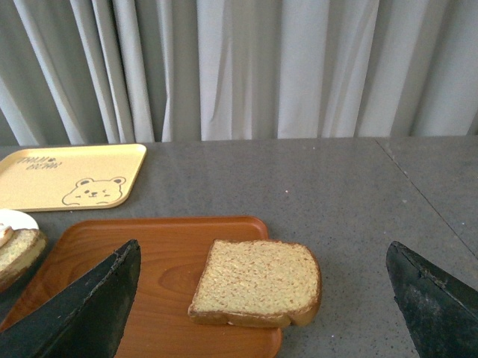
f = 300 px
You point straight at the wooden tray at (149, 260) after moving 13.2 centimetres left and 22.9 centimetres down.
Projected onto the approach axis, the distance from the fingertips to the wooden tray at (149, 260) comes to 22.4 centimetres.
